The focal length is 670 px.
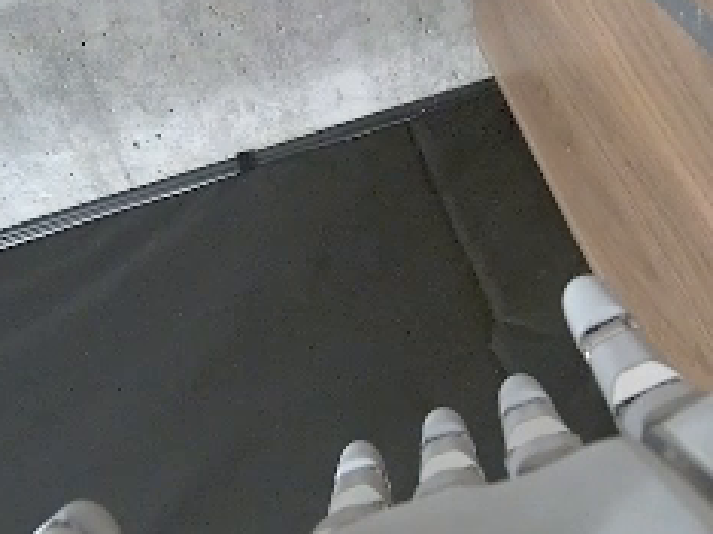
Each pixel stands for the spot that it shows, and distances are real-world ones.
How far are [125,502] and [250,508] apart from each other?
0.111 metres

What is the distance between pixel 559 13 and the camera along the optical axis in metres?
0.582

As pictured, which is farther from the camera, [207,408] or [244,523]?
[207,408]

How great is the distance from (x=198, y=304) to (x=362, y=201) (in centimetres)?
21.3

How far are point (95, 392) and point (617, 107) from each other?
1.677ft

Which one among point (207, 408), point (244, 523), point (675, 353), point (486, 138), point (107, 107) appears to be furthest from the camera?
point (107, 107)

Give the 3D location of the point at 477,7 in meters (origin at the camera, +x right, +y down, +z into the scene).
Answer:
(0.147, -0.287, 0.854)

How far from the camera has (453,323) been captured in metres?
0.618

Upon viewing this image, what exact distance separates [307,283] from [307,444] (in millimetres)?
186

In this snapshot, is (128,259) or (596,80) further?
(128,259)

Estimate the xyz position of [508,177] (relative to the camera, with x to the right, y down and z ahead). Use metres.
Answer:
(0.165, -0.087, 0.754)

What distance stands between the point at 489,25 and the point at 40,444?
0.632m

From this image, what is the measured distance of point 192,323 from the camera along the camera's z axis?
68.5 cm

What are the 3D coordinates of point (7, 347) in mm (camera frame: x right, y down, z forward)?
(-377, 81, 713)

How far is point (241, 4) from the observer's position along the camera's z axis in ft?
2.742

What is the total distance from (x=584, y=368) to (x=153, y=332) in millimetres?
418

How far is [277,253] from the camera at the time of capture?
73.6 centimetres

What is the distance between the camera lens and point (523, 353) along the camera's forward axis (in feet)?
1.903

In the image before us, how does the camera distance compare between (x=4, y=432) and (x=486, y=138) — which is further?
(x=486, y=138)

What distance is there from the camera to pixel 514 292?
63.2 centimetres

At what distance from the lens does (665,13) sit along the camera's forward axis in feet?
1.354

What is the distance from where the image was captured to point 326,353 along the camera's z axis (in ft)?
2.033

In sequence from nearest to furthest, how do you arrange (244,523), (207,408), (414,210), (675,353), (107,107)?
(675,353) → (244,523) → (207,408) → (414,210) → (107,107)
